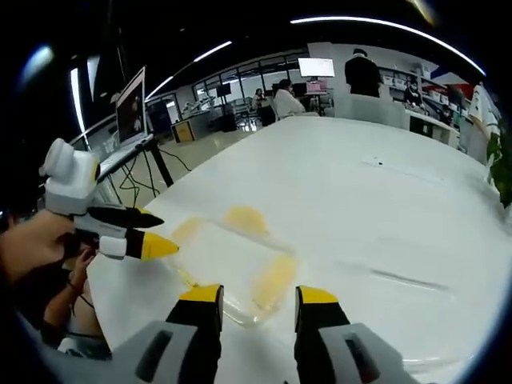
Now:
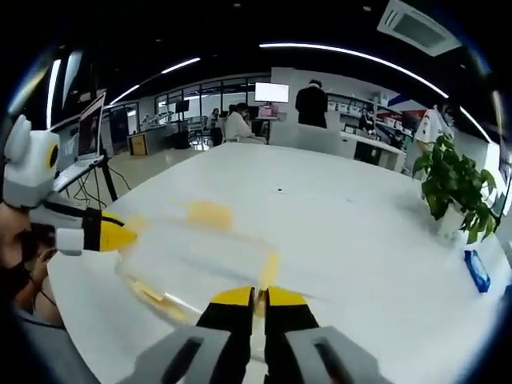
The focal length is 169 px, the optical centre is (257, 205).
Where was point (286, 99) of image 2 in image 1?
[331, 73]
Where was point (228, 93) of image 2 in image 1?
[268, 73]
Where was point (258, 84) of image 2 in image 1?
[300, 59]
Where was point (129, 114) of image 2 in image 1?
[168, 105]
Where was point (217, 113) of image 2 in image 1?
[260, 93]
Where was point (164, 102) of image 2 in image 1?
[203, 89]
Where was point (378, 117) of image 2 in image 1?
[423, 90]
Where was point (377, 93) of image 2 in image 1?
[418, 65]
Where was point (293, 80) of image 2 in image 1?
[333, 54]
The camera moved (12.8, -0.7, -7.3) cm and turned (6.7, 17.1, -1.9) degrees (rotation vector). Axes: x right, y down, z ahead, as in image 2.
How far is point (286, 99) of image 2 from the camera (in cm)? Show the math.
Match in image 1: (331, 73)
Lens distortion: too large to triangulate
Depth ~ 250.8 cm
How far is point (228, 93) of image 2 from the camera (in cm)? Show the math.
Match in image 1: (268, 73)
Lens distortion: too large to triangulate
Depth ~ 431.5 cm
